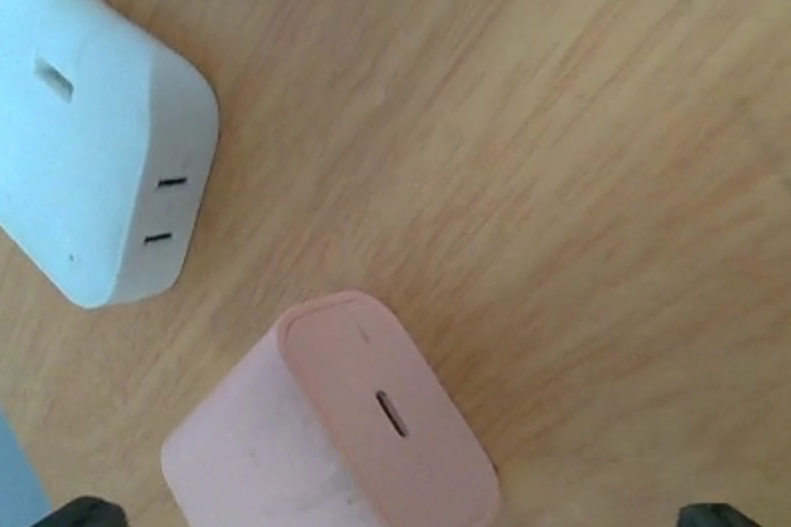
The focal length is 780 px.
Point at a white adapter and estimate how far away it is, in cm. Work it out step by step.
Location: (90, 122)
Endpoints: (71, 301), (103, 3)
Apparent span = √((103 - 71)² + (301 - 3)²) = 300 px
Actual span ≈ 6.1 cm
Depth = focal length · actual span / apparent span = 780 · 6.1 / 300 = 15.9 cm
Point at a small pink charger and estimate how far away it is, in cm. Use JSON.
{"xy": [330, 472], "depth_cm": 10.8}
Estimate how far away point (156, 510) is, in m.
0.189
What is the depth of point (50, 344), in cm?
20.6
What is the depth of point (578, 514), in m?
0.117
